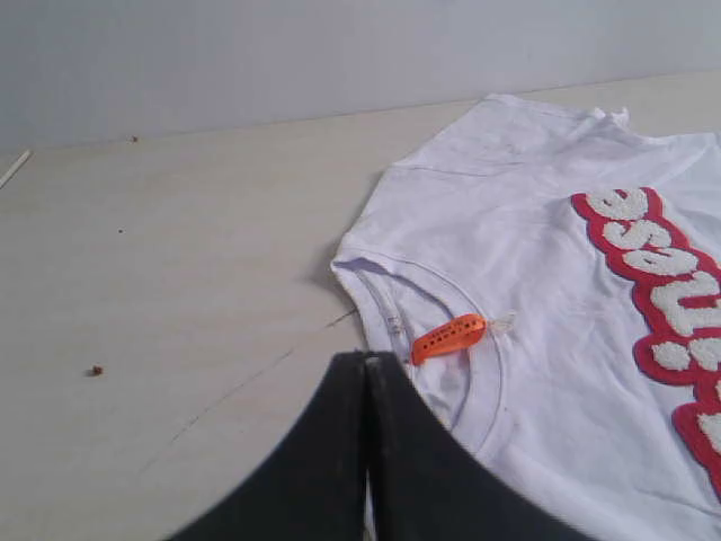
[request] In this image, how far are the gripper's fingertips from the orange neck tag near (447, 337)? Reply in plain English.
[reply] I'd put it at 23.0 centimetres.
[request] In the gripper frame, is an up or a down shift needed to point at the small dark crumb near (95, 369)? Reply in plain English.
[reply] Move down.
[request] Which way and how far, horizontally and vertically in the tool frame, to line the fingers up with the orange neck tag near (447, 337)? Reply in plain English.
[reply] It's 5.3 centimetres to the right and 10.1 centimetres down.
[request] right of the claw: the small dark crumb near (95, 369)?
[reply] No.
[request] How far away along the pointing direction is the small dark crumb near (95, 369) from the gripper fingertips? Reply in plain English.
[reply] Close to 21.3 centimetres.
